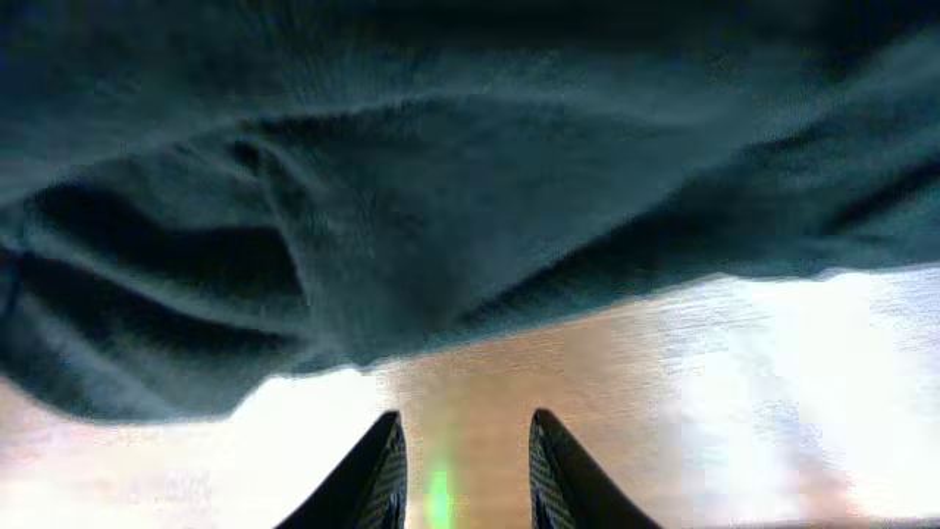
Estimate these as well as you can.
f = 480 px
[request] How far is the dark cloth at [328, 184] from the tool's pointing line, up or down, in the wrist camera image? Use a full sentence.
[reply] In the tool frame, the up-or-down offset from the tool line to the dark cloth is 4.4 centimeters up.
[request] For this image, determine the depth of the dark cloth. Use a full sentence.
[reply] In this image, the depth of the dark cloth is roughly 10.0 centimeters.
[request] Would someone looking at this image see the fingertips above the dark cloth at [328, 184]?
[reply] No.
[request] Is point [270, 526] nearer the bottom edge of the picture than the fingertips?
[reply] Yes.
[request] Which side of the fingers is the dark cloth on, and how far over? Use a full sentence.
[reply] To line the gripper up with the dark cloth, it needs to move 2.9 centimeters left.
